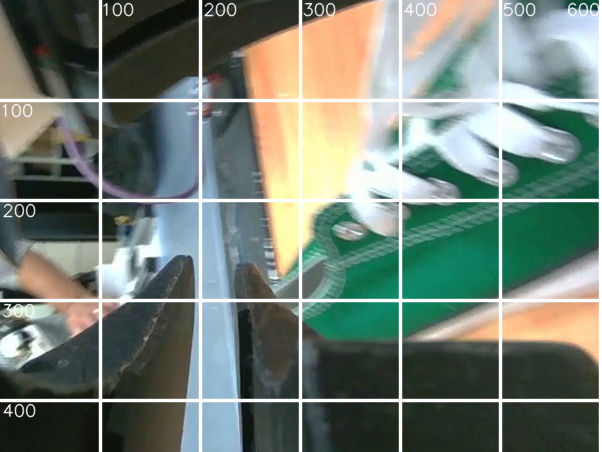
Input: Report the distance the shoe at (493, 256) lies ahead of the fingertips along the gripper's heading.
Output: 10 millimetres.
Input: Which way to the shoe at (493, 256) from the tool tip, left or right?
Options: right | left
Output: right
